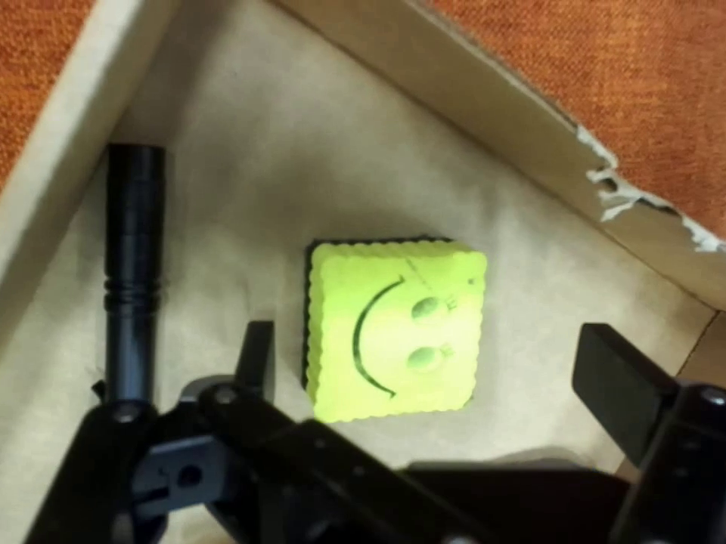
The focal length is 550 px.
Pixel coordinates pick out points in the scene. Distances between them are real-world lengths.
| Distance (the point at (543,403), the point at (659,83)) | 126 mm |
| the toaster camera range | no toaster in this image |
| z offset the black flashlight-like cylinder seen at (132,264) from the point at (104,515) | 70 mm |
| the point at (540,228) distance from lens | 200 mm |
